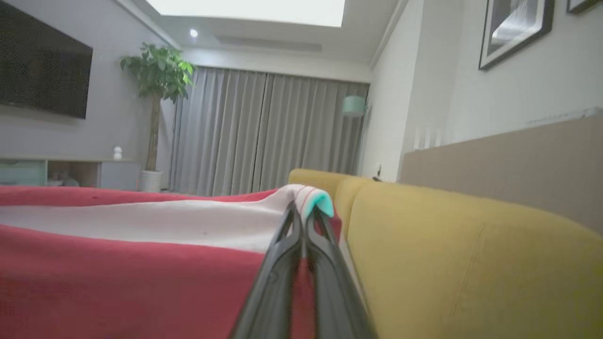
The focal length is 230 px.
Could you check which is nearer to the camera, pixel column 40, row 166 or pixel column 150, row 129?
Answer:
The nearer to the camera, of pixel column 40, row 166 and pixel column 150, row 129, is pixel column 40, row 166.
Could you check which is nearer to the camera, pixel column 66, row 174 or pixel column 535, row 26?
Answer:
The nearer to the camera, of pixel column 66, row 174 and pixel column 535, row 26, is pixel column 535, row 26.
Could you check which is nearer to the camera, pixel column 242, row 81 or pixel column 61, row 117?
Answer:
The nearer to the camera, of pixel column 242, row 81 and pixel column 61, row 117, is pixel column 61, row 117.
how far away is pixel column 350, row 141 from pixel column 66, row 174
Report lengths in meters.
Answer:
In the real scene, pixel column 66, row 174 and pixel column 350, row 141 are separated by 3.34 meters, point to point.
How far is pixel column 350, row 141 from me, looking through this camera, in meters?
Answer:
The camera is separated from pixel column 350, row 141 by 3.53 meters.
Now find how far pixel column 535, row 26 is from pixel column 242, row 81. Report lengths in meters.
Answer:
Straight-line distance, pixel column 242, row 81 to pixel column 535, row 26: 3.44 meters.
